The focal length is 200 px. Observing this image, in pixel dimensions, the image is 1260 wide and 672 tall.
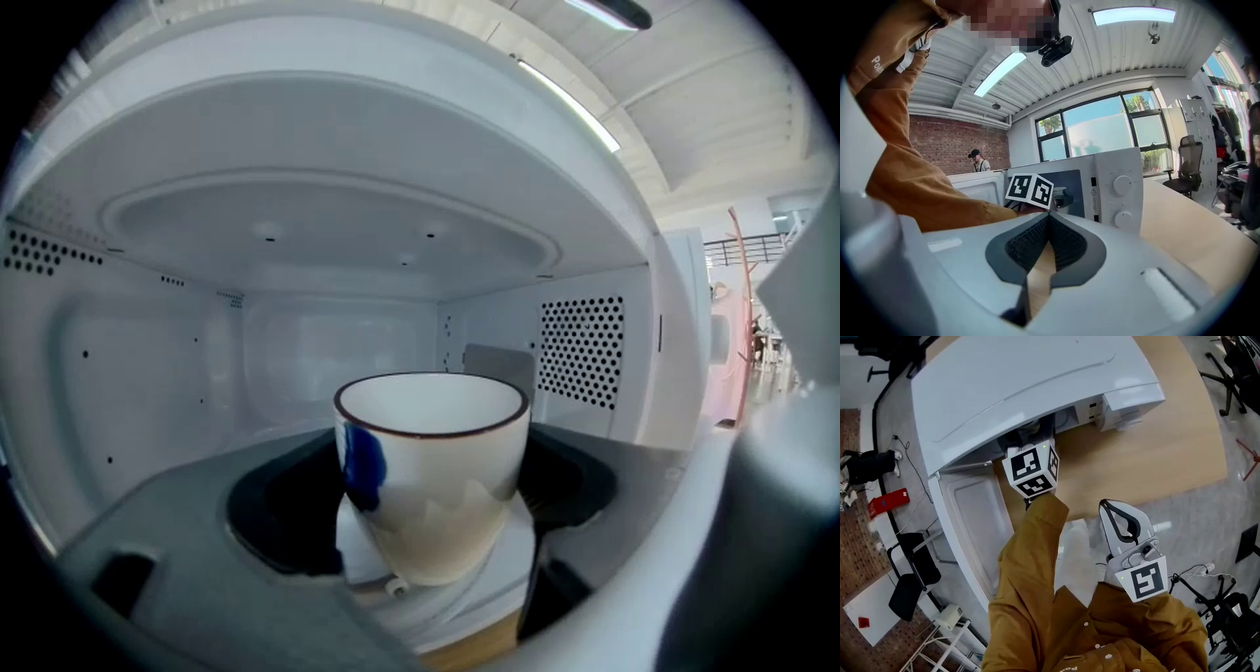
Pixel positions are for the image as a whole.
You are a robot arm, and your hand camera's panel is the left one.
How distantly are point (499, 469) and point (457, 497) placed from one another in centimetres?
1.9

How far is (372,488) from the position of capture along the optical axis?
0.214ft

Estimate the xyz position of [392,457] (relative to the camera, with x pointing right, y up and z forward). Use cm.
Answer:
(-1.0, -4.3, 6.1)

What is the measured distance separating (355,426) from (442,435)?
0.031m

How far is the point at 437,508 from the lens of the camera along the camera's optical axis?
0.201 ft

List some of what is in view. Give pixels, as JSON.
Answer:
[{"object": "white turntable plate", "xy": [492, 582]}]

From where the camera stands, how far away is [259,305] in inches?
9.03

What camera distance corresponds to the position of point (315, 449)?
7.2cm

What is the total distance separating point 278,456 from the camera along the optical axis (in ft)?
0.201

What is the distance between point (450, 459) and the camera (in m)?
0.060

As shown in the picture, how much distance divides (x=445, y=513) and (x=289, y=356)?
0.909 feet

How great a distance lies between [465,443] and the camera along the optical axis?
0.061 m

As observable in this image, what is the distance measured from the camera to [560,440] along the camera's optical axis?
0.232 feet

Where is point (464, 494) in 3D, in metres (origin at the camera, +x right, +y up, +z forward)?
(0.016, -0.062, 0.062)

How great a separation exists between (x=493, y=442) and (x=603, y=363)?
0.338 ft
